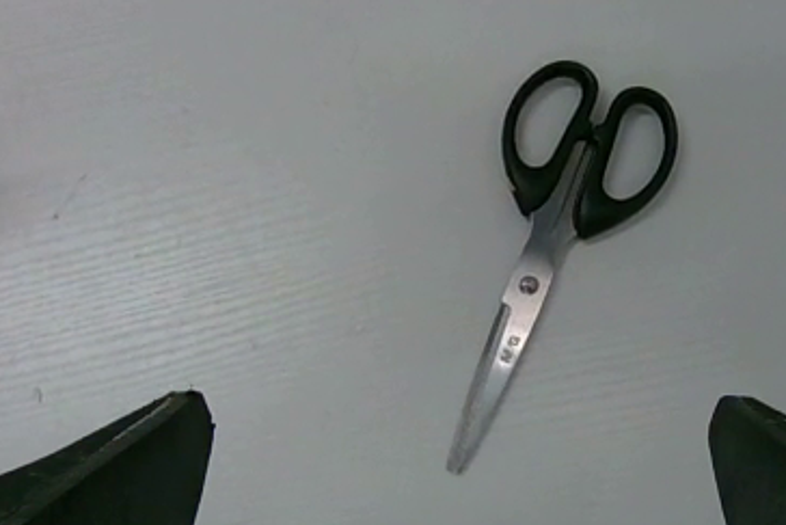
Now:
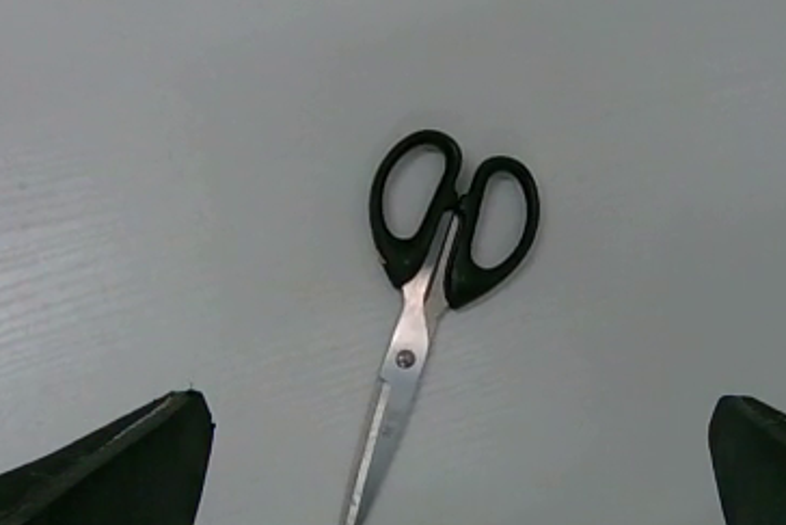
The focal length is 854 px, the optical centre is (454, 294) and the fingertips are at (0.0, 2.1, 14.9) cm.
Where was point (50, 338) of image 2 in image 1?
[199, 250]
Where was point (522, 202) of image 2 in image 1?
[660, 135]
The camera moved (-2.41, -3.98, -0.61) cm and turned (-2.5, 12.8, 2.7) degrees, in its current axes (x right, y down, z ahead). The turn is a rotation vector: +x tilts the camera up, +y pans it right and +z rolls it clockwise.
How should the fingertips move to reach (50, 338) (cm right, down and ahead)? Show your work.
In image 1: (199, 250)
Lens distortion: small
Corrected for the turn = (199, 250) rotated by (2.5, -12.8, -2.7) degrees = (-32, 224)
Shift in y = 224 - 338 = -114 px
Pixels from centre = 224 - 294 = -70 px
Depth = (focal length * move down - pixels from centre * move ahead) / shift = (854 * (-3.98) - (-70) * (-0.61)) / (-114) = (-3398.92 - 42.7) / (-114) = -3441.62 / (-114) = 30.2 cm
Right of the camera = (x - centre x) * depth / focal length = (50 - 454) * 30.2 / 854 = -14.3 cm
Down from the camera = (y - centre y) * depth / focal length = (338 - 294) * 30.2 / 854 = 1.6 cm
Offset = (right, down, depth) - fingertips = (-14.3, 1.6, 30.2) - (0.0, 2.1, 14.9) = (-14.3, -0.5, 15.3) cm
If I closed now, would that point be between the fingertips? no
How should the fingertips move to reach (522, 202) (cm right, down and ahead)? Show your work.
In image 1: (660, 135)
Lens distortion: small
Corrected for the turn = (660, 135) rotated by (2.5, -12.8, -2.7) degrees = (458, 96)
Shift in y = 96 - 202 = -106 px
Pixels from centre = 96 - 294 = -198 px
Depth = (focal length * move down - pixels from centre * move ahead) / shift = (854 * (-3.98) - (-198) * (-0.61)) / (-106) = (-3398.92 - 120.78) / (-106) = -3519.7 / (-106) = 33.2 cm
Right of the camera = (x - centre x) * depth / focal length = (522 - 454) * 33.2 / 854 = 2.6 cm
Down from the camera = (y - centre y) * depth / focal length = (202 - 294) * 33.2 / 854 = -3.6 cm
Offset = (right, down, depth) - fingertips = (2.6, -3.6, 33.2) - (0.0, 2.1, 14.9) = (2.6, -5.7, 18.3) cm
If I closed now, would that point be between the fingertips? no
